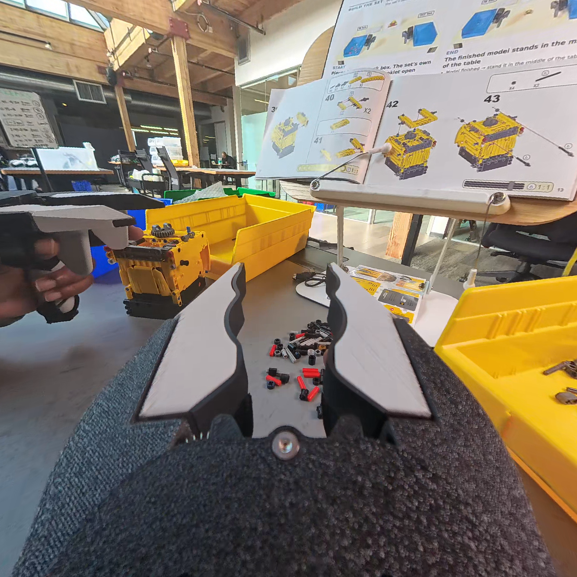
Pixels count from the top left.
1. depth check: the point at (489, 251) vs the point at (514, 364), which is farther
point at (489, 251)
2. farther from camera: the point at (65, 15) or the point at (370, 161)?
point at (65, 15)
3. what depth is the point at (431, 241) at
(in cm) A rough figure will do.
323
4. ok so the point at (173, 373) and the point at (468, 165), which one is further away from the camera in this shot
point at (468, 165)
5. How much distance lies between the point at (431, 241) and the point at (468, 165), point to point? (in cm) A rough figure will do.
348
